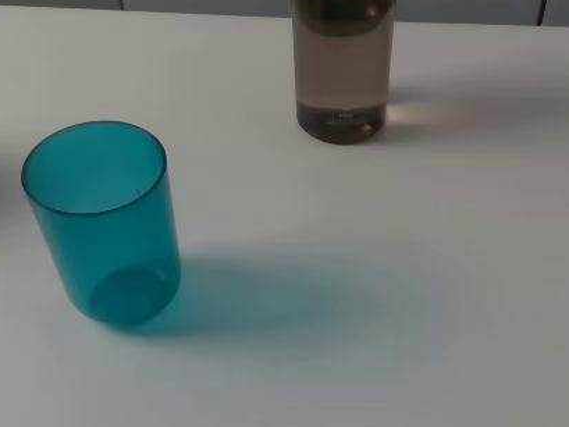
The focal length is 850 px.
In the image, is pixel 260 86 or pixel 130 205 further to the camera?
pixel 260 86

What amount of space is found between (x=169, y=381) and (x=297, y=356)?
0.069 m

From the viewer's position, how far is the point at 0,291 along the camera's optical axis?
48.2 cm

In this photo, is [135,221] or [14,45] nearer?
[135,221]

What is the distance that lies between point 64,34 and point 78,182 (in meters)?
0.256

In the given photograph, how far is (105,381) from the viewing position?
1.440ft

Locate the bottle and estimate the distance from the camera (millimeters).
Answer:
(345, 32), 518 millimeters

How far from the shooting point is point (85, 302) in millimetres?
446

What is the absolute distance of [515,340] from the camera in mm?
458

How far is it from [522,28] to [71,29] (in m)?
0.353

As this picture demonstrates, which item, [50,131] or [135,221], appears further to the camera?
[50,131]

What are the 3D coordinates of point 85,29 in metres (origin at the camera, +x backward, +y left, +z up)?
(-0.674, 0.154, 0.142)

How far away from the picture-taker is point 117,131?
435 millimetres

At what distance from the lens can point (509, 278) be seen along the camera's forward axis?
490mm

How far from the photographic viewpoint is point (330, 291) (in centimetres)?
48.3

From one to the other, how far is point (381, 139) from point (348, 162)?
34 mm

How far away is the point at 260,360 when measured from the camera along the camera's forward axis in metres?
0.448

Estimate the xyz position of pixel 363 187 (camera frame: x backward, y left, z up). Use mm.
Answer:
(-546, -51, 17)

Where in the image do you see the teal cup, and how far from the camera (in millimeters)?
(106, 220), 396 millimeters
